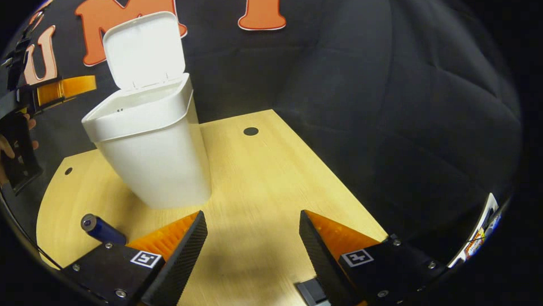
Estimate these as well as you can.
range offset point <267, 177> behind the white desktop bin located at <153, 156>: 7.9 inches
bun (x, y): bun not found
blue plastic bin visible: no
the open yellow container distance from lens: open yellow container not visible
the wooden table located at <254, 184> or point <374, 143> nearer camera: the wooden table located at <254, 184>
